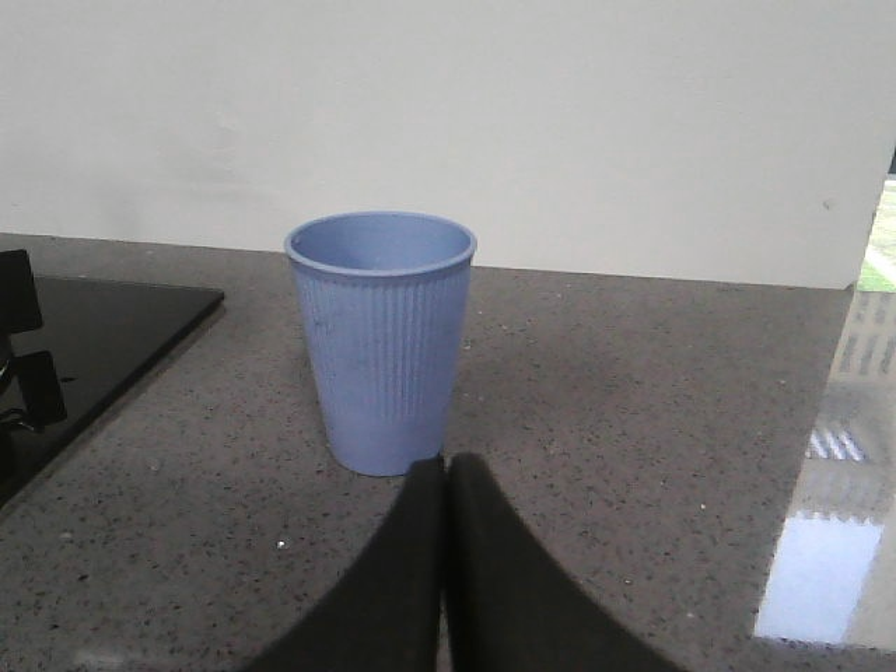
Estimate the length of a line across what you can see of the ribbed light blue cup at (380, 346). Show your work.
Physical size: about 12.3 cm
Endpoints: (380, 212), (380, 475)
Size in pixels = 475 - 212 = 263 px
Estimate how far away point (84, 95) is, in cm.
54.9
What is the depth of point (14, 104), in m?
0.558
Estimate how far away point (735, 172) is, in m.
0.507
